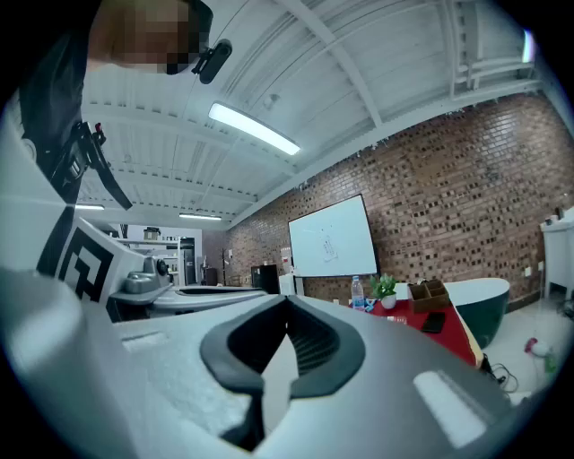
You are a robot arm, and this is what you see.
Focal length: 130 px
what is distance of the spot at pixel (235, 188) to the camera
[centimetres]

Roughly 317.0 cm from the viewpoint.

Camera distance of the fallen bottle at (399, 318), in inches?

Somewhere near 18.1 in.

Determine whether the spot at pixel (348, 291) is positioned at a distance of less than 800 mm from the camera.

No

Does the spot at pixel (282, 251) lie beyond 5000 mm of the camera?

No

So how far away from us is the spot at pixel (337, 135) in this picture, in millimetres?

It's roughly 1924 mm from the lens.

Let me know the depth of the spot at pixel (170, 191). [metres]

It's roughly 2.630 m from the lens.

